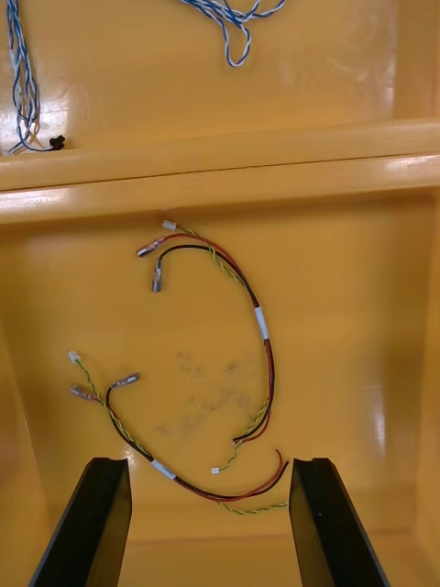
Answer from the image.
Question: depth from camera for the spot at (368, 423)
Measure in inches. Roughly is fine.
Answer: Close to 11in.

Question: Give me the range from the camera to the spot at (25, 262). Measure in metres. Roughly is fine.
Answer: 0.24m.

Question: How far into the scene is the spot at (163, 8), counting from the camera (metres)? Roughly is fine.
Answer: Close to 0.21m.

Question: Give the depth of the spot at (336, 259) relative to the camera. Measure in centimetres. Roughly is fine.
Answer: Somewhere near 24cm.

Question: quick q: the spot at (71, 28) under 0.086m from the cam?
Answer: No

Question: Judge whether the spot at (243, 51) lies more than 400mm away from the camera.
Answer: No

